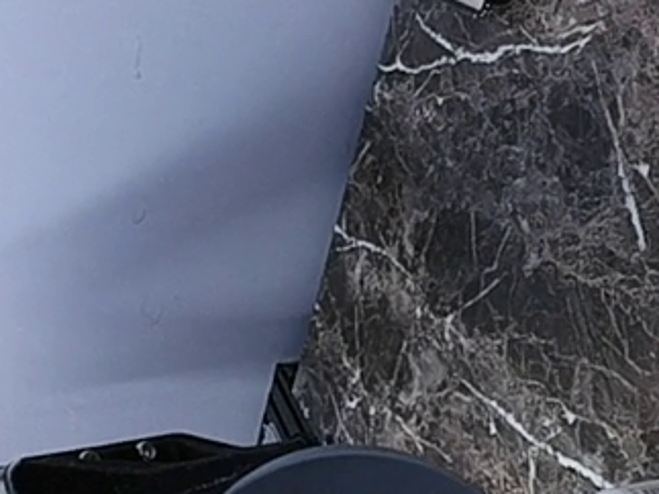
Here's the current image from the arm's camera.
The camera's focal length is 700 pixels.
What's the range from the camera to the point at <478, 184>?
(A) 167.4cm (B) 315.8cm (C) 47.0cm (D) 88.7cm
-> C
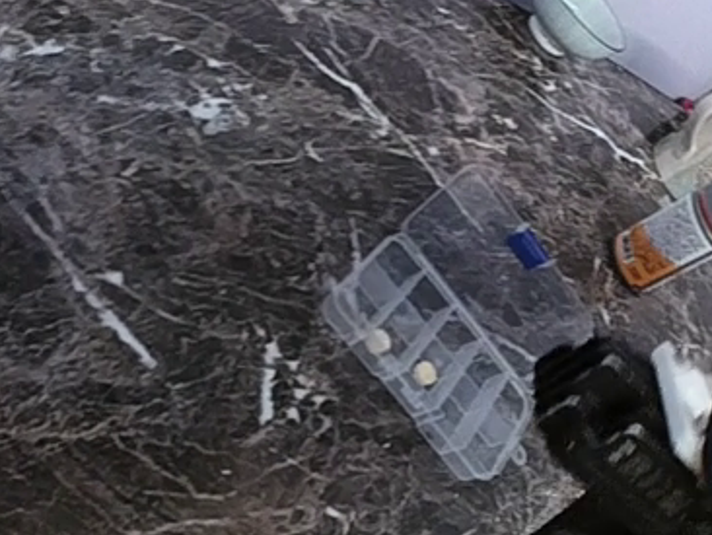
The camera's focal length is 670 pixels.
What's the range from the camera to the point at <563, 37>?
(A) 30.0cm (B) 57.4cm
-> B
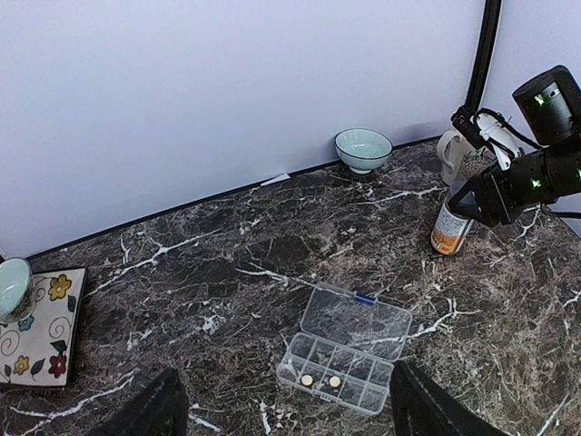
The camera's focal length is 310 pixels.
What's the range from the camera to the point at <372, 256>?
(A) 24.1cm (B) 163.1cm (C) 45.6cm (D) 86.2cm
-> C
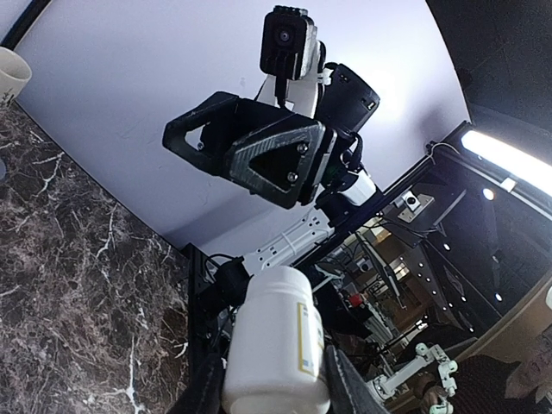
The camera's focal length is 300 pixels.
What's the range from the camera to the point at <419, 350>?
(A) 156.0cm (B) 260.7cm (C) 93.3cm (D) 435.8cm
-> C
